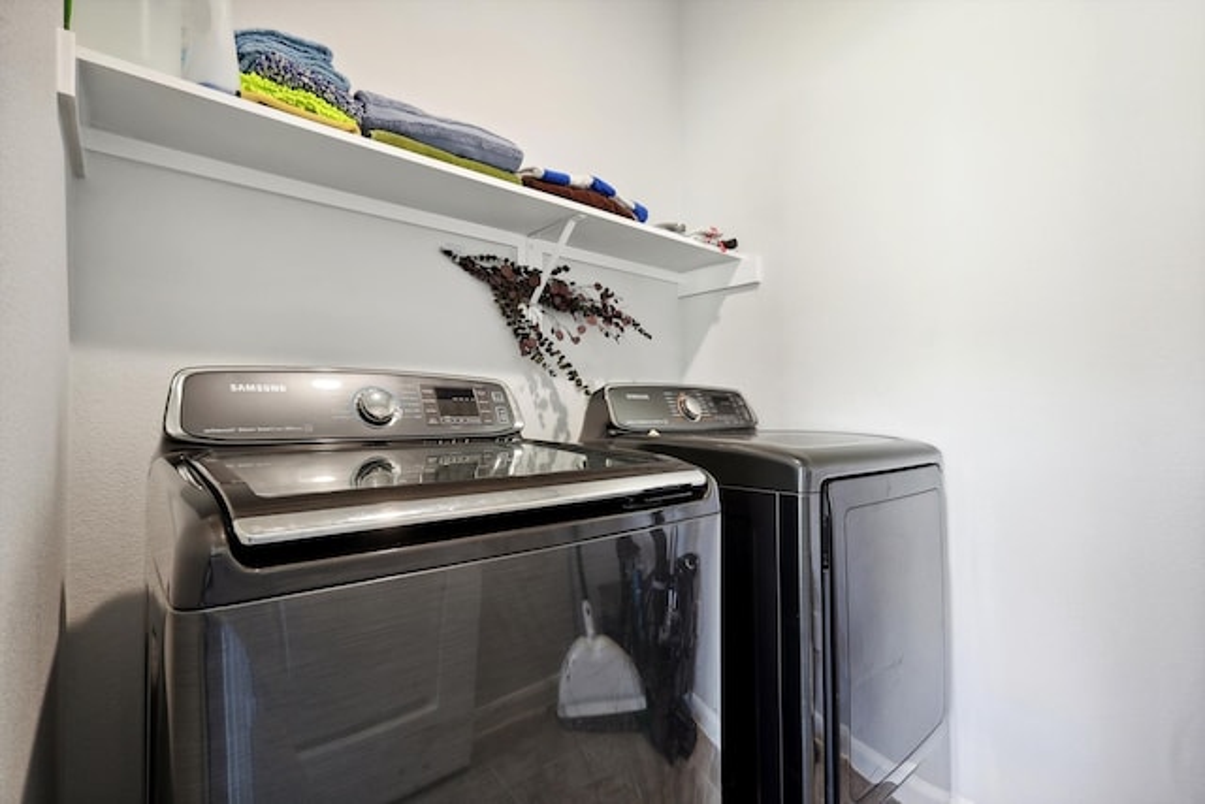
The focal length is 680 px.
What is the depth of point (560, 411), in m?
1.752
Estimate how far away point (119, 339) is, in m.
1.150
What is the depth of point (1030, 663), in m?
1.399
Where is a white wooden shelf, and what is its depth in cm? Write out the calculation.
Location: (353, 168)
Endpoints: (59, 89), (759, 275)
Size in the image = √((759 - 59)² + (275 - 89)²) = 724 px
Actual size ≈ 133.5 cm
Depth = focal length × actual size / size in the image = 680 × 133.5 / 724 = 125.4 cm
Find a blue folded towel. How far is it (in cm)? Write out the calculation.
Location: (437, 132)
Endpoints: (356, 98), (522, 160)
Size in the image = √((522 - 356)² + (160 - 98)²) = 177 px
Actual size ≈ 34.1 cm
Depth = focal length × actual size / size in the image = 680 × 34.1 / 177 = 131.0 cm
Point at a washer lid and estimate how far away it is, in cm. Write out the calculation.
Location: (424, 482)
Endpoints: (213, 490), (703, 475)
Size in the image = √((703 - 213)² + (490 - 475)²) = 490 px
Actual size ≈ 58.2 cm
Depth = focal length × actual size / size in the image = 680 × 58.2 / 490 = 80.8 cm
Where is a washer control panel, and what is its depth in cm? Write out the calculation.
Location: (334, 405)
Endpoints: (168, 405), (514, 409)
Size in the image = √((514 - 168)² + (409 - 405)²) = 346 px
Actual size ≈ 56.3 cm
Depth = focal length × actual size / size in the image = 680 × 56.3 / 346 = 110.6 cm
